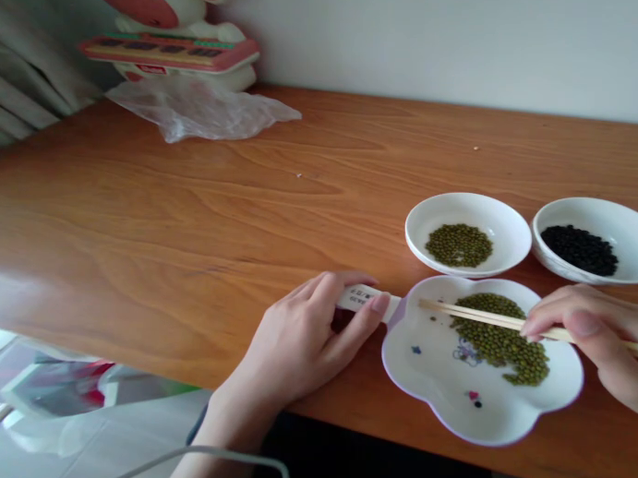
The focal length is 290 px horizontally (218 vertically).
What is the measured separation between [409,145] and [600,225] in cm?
28.3

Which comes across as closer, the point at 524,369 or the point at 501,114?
the point at 524,369

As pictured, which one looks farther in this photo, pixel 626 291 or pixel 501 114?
pixel 501 114

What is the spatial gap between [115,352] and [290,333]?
181 millimetres

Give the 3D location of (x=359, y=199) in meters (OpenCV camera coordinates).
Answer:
(0.052, -0.067, 0.361)

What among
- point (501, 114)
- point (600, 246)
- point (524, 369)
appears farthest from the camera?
point (501, 114)

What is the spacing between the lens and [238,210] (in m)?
0.389

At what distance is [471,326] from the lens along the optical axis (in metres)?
0.242

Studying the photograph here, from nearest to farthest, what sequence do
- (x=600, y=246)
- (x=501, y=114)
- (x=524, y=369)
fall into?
1. (x=524, y=369)
2. (x=600, y=246)
3. (x=501, y=114)

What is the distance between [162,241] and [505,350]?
38.5 cm

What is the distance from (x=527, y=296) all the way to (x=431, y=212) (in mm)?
136

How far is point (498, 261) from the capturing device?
0.843 ft

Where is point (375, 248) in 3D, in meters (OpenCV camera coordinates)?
(0.064, 0.015, 0.316)

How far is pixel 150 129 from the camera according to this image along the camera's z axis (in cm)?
54.8

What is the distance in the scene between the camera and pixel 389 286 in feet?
0.948

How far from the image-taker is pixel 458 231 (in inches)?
11.53

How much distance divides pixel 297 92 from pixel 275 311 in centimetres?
54.5

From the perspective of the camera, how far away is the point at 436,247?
29.1 centimetres

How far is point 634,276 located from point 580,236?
6.7cm

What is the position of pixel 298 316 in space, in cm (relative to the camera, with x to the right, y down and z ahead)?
(-1.3, 7.6, 23.2)

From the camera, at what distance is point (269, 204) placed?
1.265 ft

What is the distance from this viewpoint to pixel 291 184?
397mm
